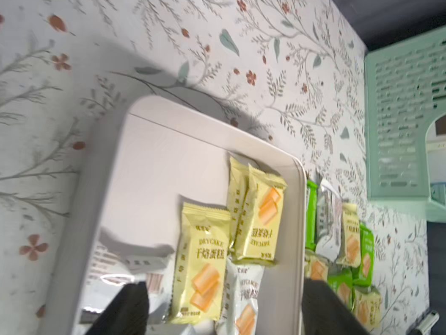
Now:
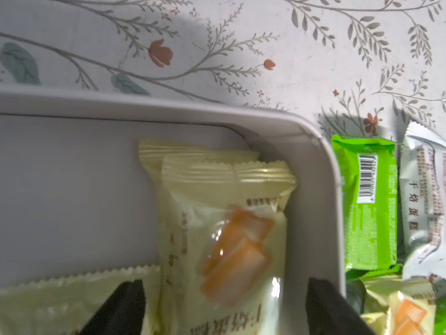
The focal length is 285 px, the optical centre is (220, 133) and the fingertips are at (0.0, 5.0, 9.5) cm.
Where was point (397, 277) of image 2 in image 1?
[313, 251]
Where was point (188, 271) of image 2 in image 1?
[255, 205]
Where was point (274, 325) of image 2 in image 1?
[275, 243]
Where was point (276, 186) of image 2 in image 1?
[281, 184]
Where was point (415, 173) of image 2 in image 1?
[323, 203]
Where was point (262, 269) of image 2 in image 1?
[275, 213]
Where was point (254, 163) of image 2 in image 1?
[273, 174]
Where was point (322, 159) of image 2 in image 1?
[300, 178]
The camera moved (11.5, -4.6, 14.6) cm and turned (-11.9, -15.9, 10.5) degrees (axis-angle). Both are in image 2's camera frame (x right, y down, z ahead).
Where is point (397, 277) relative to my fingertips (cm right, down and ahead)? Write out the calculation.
In image 1: (313, 251)
Lens distortion: small
Corrected for the turn = (313, 251) rotated by (11.9, 15.9, -10.5) degrees = (420, 171)
Shift in y = 171 - 277 = -106 px
Pixels from centre = 171 - 133 = 38 px
Depth = (focal length × move down - pixels from centre × move ahead) / shift = (285 × (-4.6) - 38 × 14.6) / (-106) = (-1311 - 554.8) / (-106) = -1865.8 / (-106) = 17.6 cm
Right of the camera ≈ 11.0 cm
Down from the camera ≈ 8.3 cm
From the fingertips = (right, down, depth) - fingertips = (11.0, 8.3, 17.6) - (0.0, 5.0, 9.5) = (11.0, 3.3, 8.1) cm
Between the fingers? no
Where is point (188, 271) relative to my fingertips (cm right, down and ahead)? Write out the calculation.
In image 1: (255, 205)
Lens distortion: small
Corrected for the turn = (255, 205) rotated by (11.9, 15.9, -10.5) degrees = (346, 132)
Shift in x = 346 - 188 = 158 px
Pixels from centre = 346 - 220 = 126 px
Depth = (focal length × move right - pixels from centre × move ahead) / shift = (285 × 11.5 - 126 × 14.6) / 158 = (3277.5 - 1839.6) / 158 = 1437.9 / 158 = 9.1 cm
Right of the camera ≈ -1.0 cm
Down from the camera ≈ 4.1 cm
From the fingertips = (right, down, depth) - fingertips = (-1.0, 4.1, 9.1) - (0.0, 5.0, 9.5) = (-1.0, -0.9, -0.4) cm
Between the fingers? maybe
